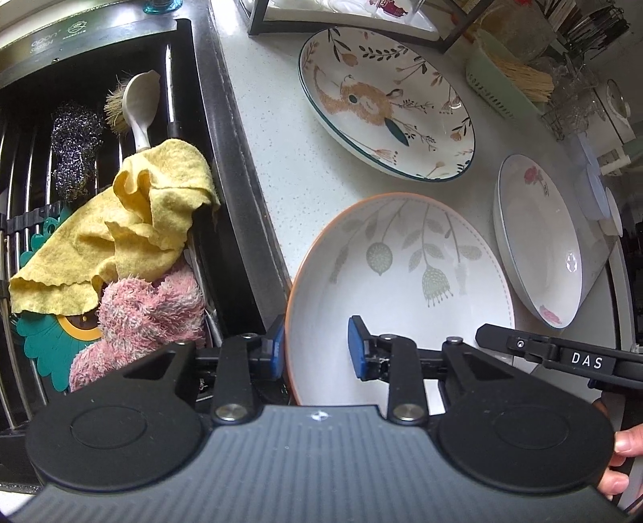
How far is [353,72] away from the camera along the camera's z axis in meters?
0.253

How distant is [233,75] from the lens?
0.707ft

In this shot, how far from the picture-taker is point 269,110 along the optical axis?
218mm

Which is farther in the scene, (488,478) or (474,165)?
(474,165)

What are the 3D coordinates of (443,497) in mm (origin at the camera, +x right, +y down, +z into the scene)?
(20, 41, 35)

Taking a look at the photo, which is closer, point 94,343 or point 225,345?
point 225,345

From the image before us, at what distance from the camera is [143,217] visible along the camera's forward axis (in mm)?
194

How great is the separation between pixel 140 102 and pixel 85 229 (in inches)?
5.00

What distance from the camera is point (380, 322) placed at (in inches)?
7.67

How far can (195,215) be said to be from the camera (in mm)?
195

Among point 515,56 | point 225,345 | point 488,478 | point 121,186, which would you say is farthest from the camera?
point 515,56

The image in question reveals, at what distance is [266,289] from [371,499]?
15.5cm

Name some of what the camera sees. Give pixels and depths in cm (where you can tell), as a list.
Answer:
- dark strip (88, 34)
- leaf-patterned plate (402, 290): 20.5 cm
- black bar (579, 357)
- desk (281, 160): 21.1 cm

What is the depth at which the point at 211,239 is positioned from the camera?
0.199 meters

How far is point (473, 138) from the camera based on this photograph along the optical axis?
0.255 m

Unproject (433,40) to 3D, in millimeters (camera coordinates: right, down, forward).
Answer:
(156, -298, 324)

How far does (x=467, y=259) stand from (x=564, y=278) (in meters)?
0.218

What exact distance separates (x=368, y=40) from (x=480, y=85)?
18.3 centimetres
